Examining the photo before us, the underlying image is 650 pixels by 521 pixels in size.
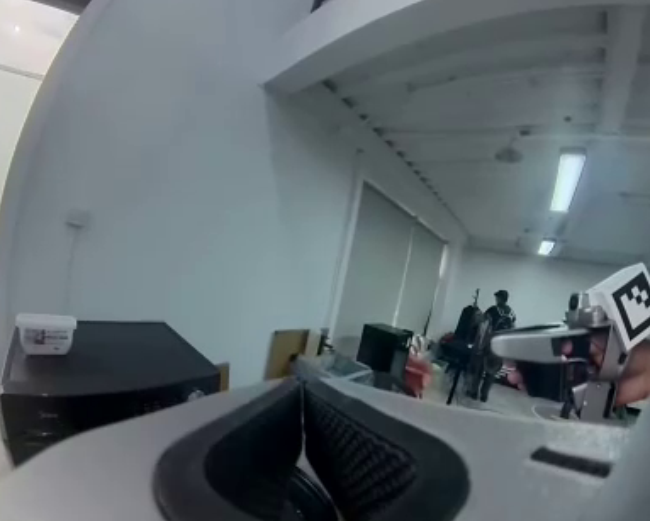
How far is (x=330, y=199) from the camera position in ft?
7.232

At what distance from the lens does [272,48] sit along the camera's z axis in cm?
153.6

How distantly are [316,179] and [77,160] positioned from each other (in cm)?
164.3

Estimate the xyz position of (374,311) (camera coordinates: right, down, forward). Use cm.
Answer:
(65.7, 67.7, 337.2)

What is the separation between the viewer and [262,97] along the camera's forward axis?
5.107 feet

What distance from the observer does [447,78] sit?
1477 mm

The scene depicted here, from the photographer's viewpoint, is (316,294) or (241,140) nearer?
(241,140)

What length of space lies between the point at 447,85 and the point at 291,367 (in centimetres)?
249.5

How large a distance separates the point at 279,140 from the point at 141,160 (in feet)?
3.131

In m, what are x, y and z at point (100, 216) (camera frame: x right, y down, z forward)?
(-1.085, -0.212, 0.975)

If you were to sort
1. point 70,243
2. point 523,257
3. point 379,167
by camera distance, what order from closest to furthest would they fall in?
point 70,243 < point 379,167 < point 523,257

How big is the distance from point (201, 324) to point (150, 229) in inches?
25.66

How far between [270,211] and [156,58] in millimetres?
1194

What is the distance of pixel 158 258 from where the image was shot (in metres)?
1.223

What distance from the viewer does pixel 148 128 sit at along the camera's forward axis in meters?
1.072

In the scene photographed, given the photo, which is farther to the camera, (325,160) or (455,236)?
(455,236)

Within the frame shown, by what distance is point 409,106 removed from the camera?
1904mm

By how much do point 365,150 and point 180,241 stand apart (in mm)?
1921

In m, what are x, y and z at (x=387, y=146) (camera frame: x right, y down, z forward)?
(0.704, -1.247, 2.661)

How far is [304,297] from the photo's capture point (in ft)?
6.967

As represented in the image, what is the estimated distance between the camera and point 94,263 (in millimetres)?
975

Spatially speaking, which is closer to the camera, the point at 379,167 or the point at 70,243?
the point at 70,243

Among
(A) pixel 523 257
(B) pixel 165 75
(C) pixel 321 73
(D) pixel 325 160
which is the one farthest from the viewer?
(A) pixel 523 257
